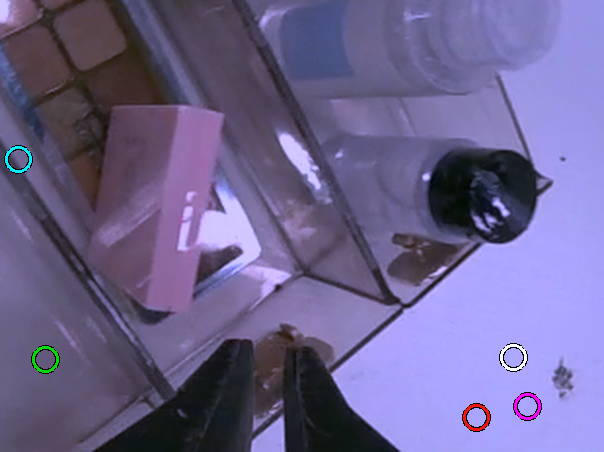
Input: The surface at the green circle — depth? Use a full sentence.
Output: The surface at the green circle lies at roughly 25.9 centimetres from the camera.
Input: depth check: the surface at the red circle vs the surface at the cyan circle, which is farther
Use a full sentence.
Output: Comparing how far the surface at the red circle and the surface at the cyan circle are from the camera, the farther is the surface at the red circle.
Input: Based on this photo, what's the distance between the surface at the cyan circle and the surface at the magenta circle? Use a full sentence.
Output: Going straight from the surface at the cyan circle to the surface at the magenta circle covers 27.5 centimetres.
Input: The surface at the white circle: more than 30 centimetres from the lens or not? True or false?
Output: true
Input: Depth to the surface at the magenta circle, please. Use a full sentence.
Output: The depth at the surface at the magenta circle is 38.7 centimetres.
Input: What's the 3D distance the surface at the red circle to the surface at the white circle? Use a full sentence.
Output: The surface at the red circle and the surface at the white circle are 3.5 centimetres apart.
